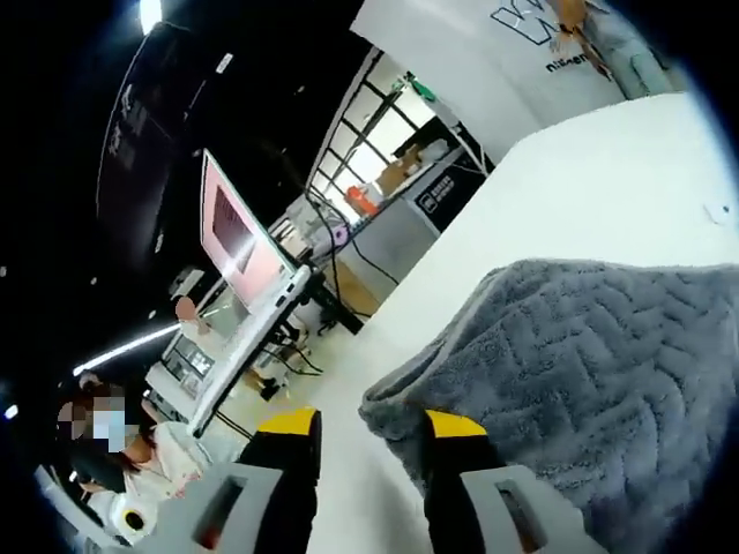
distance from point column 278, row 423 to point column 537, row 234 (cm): 30.0
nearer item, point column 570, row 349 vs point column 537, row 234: point column 570, row 349
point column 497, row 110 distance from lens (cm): 144.1
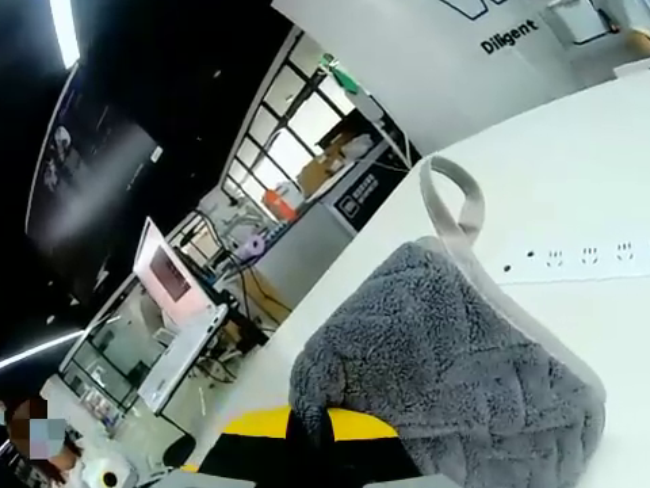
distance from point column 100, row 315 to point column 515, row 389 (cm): 672.1
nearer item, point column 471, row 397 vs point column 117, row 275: point column 471, row 397
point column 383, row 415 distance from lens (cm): 9.9
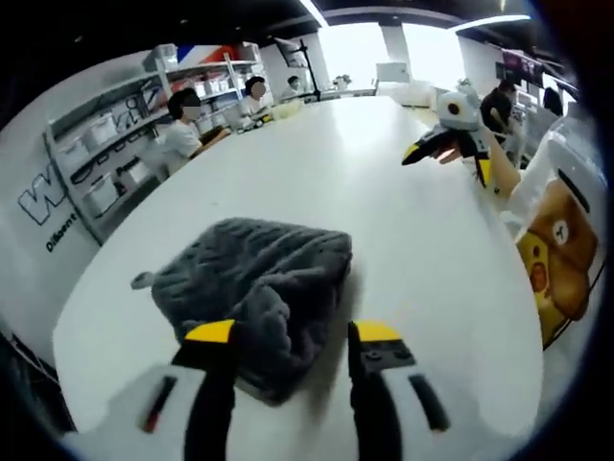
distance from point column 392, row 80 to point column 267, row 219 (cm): 489.9
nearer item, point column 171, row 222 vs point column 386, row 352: point column 386, row 352
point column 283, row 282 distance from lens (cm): 15.1
